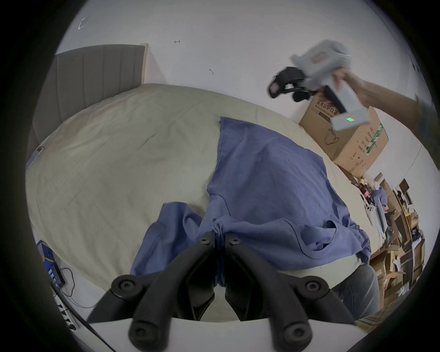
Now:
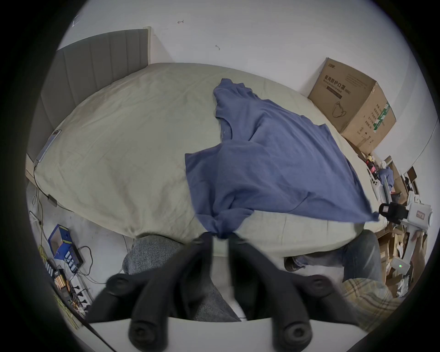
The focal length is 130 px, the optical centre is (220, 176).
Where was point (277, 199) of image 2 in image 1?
hidden
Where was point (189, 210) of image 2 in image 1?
hidden
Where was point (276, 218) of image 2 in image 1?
hidden
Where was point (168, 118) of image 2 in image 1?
[145, 156]
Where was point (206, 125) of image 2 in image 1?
[187, 168]
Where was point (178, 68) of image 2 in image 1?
[169, 91]
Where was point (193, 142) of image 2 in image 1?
[170, 192]
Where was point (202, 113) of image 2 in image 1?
[185, 151]
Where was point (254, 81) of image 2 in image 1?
[246, 109]
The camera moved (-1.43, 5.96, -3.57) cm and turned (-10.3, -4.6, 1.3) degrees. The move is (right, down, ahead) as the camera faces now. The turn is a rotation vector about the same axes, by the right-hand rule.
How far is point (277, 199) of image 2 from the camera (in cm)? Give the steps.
Same point in image 1: hidden, so can't triangulate
Depth by eye ~ 20.2 cm
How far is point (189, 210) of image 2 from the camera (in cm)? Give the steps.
Same point in image 1: hidden, so can't triangulate
Depth by eye ~ 17.7 cm
